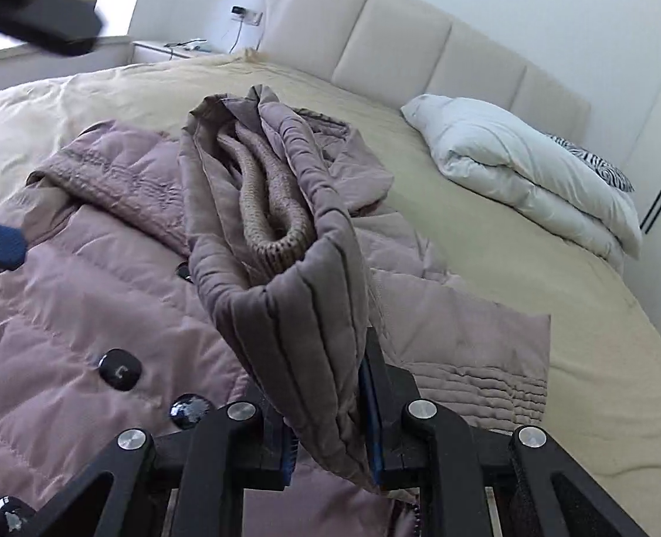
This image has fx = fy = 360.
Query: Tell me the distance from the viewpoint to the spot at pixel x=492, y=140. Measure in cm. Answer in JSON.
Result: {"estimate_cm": 87.8}
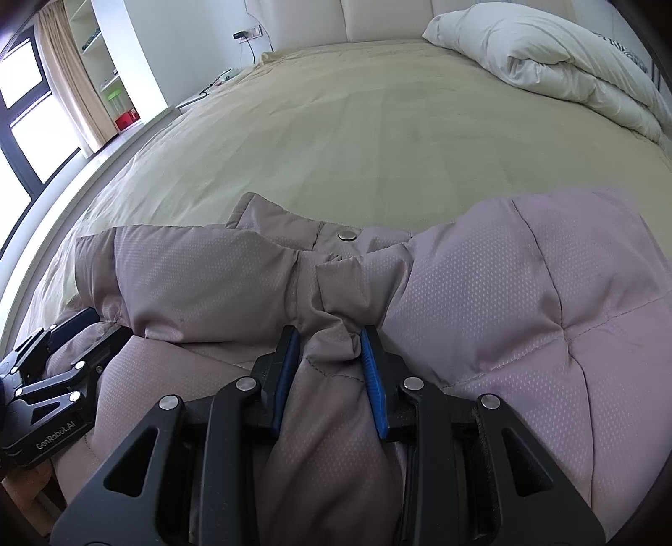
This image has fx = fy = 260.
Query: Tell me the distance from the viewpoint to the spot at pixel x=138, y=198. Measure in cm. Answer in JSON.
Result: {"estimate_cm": 25.5}
